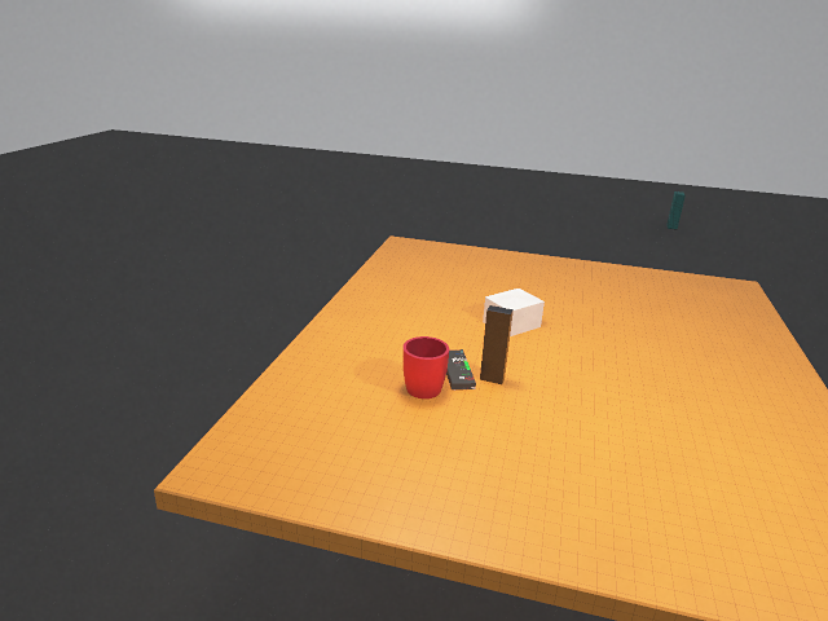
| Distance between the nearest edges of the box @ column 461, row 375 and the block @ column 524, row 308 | 100 mm |
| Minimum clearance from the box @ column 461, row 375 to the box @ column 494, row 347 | 11 mm |
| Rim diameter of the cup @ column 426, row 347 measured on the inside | 53 mm |
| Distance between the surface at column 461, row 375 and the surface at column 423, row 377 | 78 mm |
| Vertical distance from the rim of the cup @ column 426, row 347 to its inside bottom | 61 mm |
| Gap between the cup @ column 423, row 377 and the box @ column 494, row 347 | 53 mm |
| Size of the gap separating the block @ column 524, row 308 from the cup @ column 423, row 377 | 179 mm |
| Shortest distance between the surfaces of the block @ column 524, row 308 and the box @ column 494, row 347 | 126 mm |
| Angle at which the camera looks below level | 26 deg |
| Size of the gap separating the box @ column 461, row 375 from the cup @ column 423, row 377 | 11 mm |
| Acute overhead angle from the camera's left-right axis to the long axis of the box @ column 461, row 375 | 83 deg |
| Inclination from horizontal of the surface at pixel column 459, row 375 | 0 deg |
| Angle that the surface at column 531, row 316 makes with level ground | 90 deg |
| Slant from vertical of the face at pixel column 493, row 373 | 0 deg |
